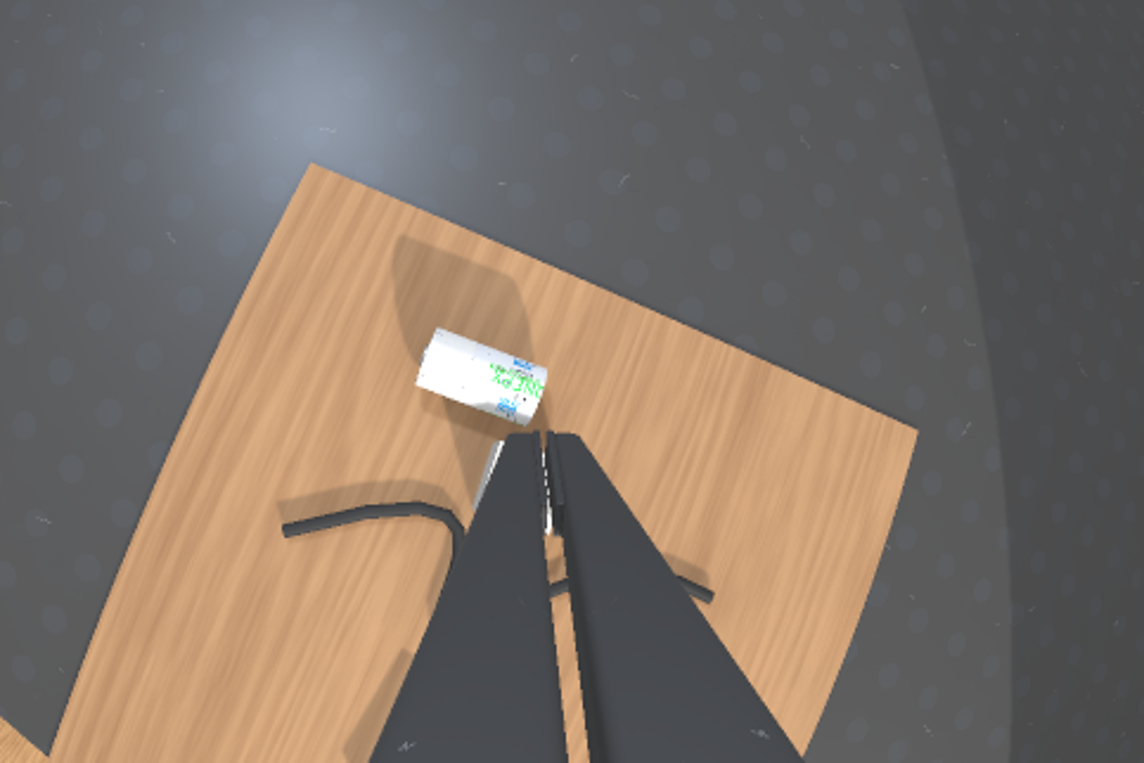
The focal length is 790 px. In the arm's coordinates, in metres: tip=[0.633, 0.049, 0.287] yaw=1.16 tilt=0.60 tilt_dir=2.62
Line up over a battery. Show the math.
Battery: at (481, 377)
Spot straight below the gripper: (457, 462)
Offset right in the image ≈ 0.007 m
Offset up in the image ≈ 0.034 m
Image right, in the arm's axes = (cos(yaw), sin(yaw)) = (cos(1.16), sin(1.16)) = (0.399, 0.917)
Image up, in the arm's axes = (-sin(yaw), cos(yaw)) = (-0.917, 0.399)
Move = offset right × image right + offset up × image up = 0.007 × (0.399, 0.917) + 0.034 × (-0.917, 0.399) = (-0.028, 0.020) m
Goal = tip + move = (0.633, 0.049) + (-0.028, 0.020) = (0.605, 0.069) m
Distance to move = √((-0.028)² + 0.020²) = 0.034 m
Lined up before moving (within 0.02 m)? 0.034 ≥ 0.02, so no
